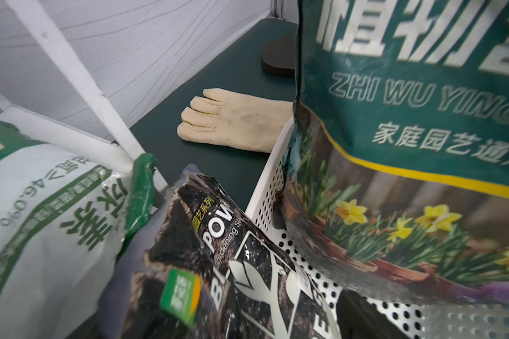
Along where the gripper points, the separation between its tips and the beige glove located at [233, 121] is 13.2 inches.
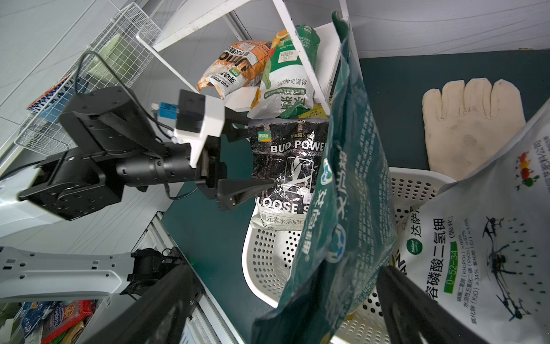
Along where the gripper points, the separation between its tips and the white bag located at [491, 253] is 2.2 inches.
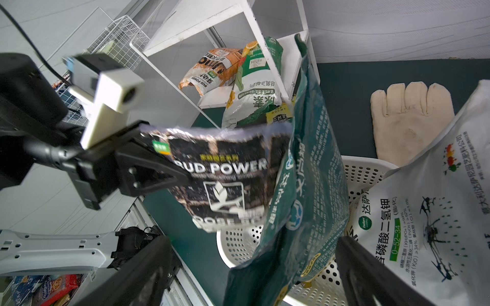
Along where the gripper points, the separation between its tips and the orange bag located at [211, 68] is 14.9 inches.
